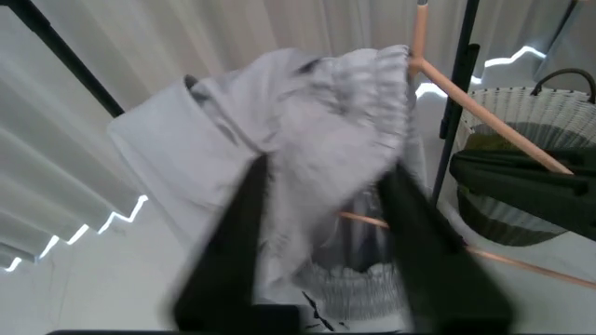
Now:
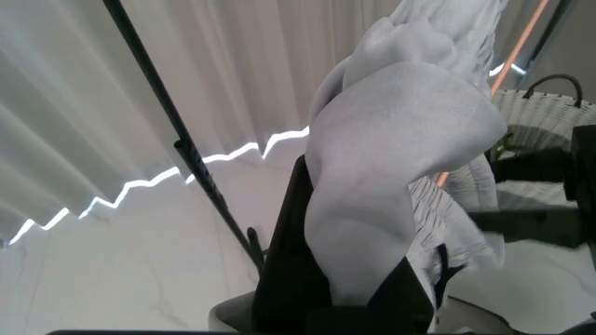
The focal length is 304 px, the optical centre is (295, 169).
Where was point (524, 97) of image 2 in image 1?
[532, 94]
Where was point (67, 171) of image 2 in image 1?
[83, 190]
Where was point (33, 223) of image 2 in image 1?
[58, 239]
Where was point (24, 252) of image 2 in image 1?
[53, 265]
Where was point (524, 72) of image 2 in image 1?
[545, 55]
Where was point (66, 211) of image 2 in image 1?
[86, 227]
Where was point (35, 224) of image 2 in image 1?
[60, 240]
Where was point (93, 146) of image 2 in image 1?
[104, 166]
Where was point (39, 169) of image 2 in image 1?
[57, 191]
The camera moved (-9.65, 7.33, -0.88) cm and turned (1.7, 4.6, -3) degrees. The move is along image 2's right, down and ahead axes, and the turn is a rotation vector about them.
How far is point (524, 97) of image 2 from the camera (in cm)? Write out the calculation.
In image 1: (532, 94)
Lens distortion: small
With the camera's turn undone = (532, 94) rotated by (-1.7, -4.6, 3) degrees = (497, 119)
Disparity in x = 497 − 524 = -27 px
Pixels from centre = 497 − 295 = 202 px
Depth = (focal length × move right − pixels from centre × move ahead) / disparity = (304 × (-9.65) − 202 × (-0.88)) / (-27) = (-2933.6 − (-177.76)) / (-27) = -2755.84 / (-27) = 102.1 cm
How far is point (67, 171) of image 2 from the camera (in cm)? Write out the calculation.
In image 1: (83, 190)
Lens distortion: small
With the camera's turn undone = (83, 190) rotated by (-1.7, -4.6, 3) degrees = (43, 188)
Disparity in x = 43 − 67 = -24 px
Pixels from centre = 43 − 295 = -252 px
Depth = (focal length × move right − pixels from centre × move ahead) / disparity = (304 × (-9.65) − (-252) × (-0.88)) / (-24) = (-2933.6 − 221.76) / (-24) = -3155.36 / (-24) = 131.5 cm
